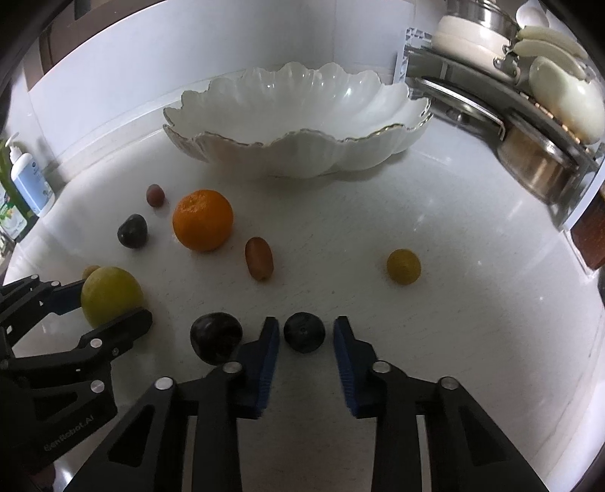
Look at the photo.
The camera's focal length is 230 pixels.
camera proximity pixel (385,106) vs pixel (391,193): Pixel (391,193).
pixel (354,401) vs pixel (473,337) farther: Pixel (473,337).
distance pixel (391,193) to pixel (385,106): 14.7 centimetres.
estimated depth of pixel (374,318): 13.2 centimetres.
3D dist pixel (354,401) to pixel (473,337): 11.0 centimetres.
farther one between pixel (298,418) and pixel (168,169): Pixel (168,169).
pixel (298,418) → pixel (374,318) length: 7.2 centimetres.
